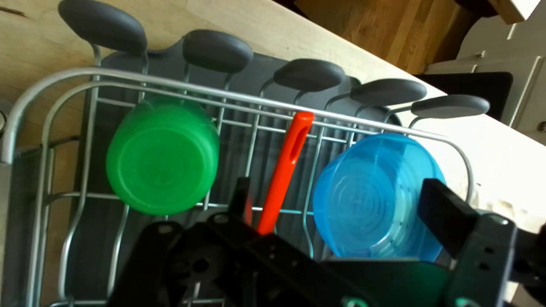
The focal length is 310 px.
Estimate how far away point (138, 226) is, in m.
0.27
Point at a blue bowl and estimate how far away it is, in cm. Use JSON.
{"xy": [370, 226], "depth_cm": 29.9}
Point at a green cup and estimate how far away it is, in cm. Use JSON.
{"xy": [162, 157], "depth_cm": 17.0}
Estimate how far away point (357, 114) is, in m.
0.29
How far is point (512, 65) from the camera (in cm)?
102.0
